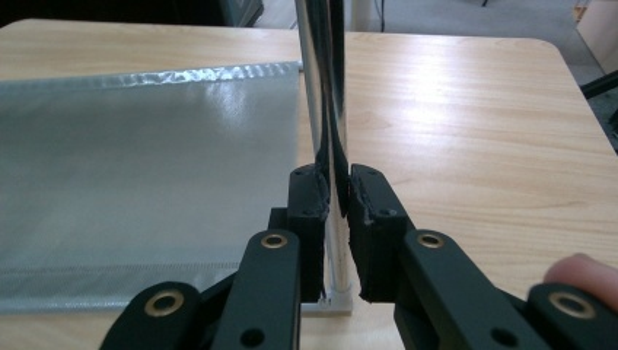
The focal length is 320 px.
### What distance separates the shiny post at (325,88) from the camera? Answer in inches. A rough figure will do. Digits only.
3

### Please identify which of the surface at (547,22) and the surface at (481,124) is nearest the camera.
surface at (481,124)

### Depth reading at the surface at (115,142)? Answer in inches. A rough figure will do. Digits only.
12

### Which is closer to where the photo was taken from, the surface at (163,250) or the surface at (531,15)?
surface at (163,250)

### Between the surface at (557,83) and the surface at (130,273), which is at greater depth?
surface at (557,83)

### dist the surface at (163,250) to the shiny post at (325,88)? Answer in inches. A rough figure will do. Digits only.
7

